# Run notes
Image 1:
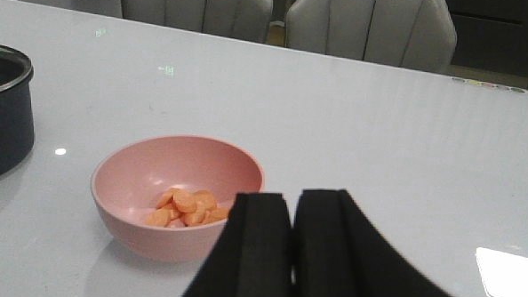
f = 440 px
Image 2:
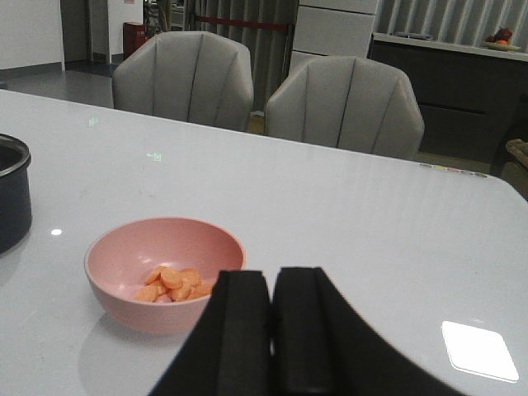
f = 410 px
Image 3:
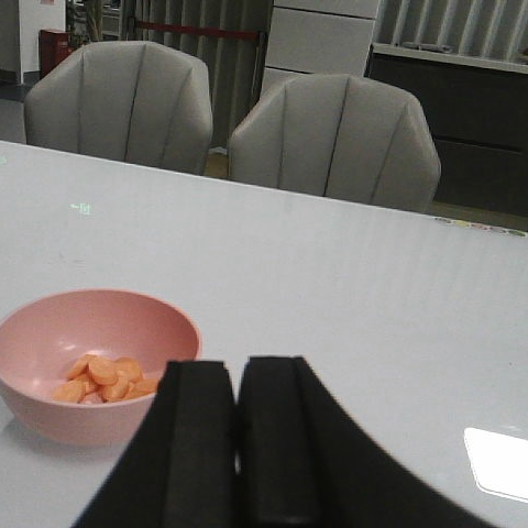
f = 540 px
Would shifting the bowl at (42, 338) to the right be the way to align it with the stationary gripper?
yes

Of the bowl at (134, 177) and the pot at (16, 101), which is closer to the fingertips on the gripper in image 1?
bowl

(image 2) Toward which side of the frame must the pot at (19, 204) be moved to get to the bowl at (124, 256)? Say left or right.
right

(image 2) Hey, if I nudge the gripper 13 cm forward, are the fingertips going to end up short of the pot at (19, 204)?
yes

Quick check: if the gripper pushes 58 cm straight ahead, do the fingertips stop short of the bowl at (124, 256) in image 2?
no

